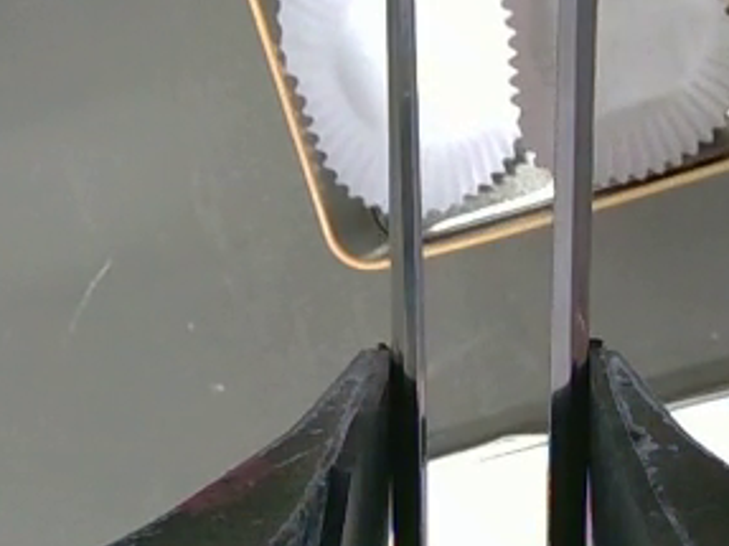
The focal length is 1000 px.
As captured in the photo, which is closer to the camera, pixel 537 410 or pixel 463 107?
pixel 463 107

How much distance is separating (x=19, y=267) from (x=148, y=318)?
4.5 centimetres

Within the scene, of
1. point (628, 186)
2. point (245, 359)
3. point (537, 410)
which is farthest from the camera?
point (245, 359)

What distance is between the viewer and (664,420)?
0.369 ft

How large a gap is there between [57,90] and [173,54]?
4.0cm

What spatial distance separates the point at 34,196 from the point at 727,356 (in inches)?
8.65

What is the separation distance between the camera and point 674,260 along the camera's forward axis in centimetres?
28.2

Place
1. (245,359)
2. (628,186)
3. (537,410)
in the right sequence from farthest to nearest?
(245,359) > (537,410) > (628,186)

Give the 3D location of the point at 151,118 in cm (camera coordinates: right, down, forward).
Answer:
(-6.4, -4.8, 31.6)

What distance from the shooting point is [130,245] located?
1.065ft

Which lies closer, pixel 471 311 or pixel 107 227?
pixel 471 311

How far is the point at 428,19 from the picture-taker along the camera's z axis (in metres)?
0.264

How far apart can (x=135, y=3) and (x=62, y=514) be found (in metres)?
0.166

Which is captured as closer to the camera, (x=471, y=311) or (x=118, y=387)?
(x=471, y=311)

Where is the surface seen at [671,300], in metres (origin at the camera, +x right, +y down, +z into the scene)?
(0.090, 0.008, 0.284)

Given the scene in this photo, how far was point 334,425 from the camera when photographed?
113 millimetres

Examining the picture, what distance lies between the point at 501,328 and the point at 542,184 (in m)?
0.053

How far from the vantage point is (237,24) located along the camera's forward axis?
11.97 inches

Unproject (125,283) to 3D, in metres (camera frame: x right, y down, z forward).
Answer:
(-0.073, 0.003, 0.327)

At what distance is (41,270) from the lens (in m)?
0.334

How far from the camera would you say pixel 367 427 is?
0.376ft

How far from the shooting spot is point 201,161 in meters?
0.314

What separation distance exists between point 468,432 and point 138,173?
0.129m
